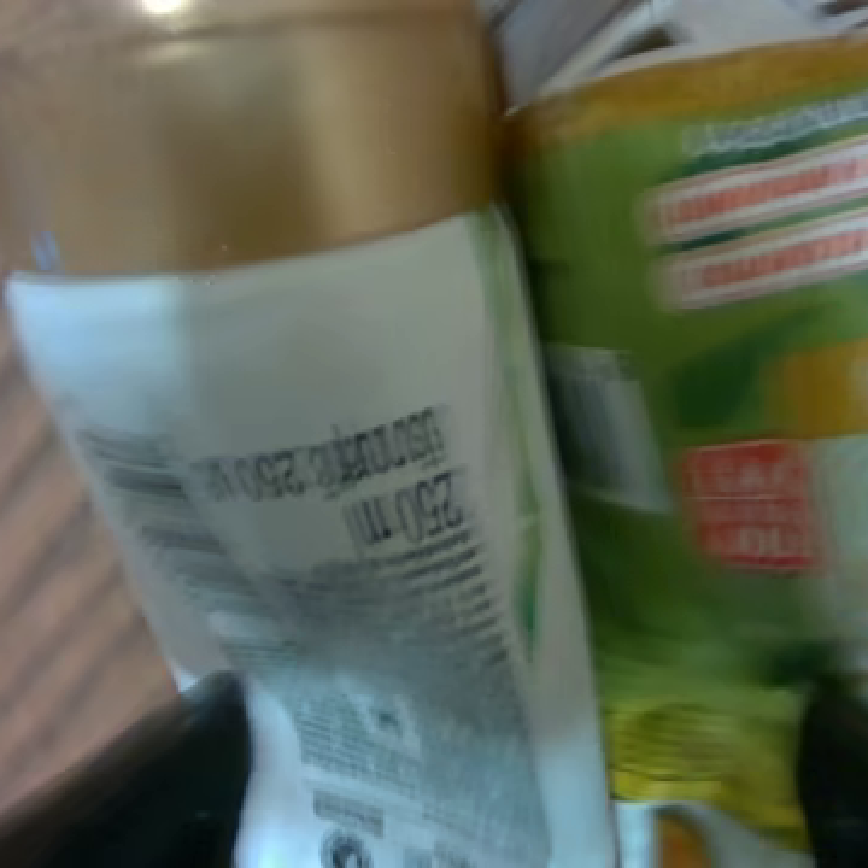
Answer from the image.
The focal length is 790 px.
**Placing cropped thumbnails of the packet at (799, 213) and the barcode at (611, 384) side by side in their original left-to-right order, which would be at the left end, the packet at (799, 213) or the barcode at (611, 384)?**
the barcode

**For a vector drawn from the barcode at (611, 384) to the packet at (799, 213) in image coordinates, does its horizontal component point left or right?**
right

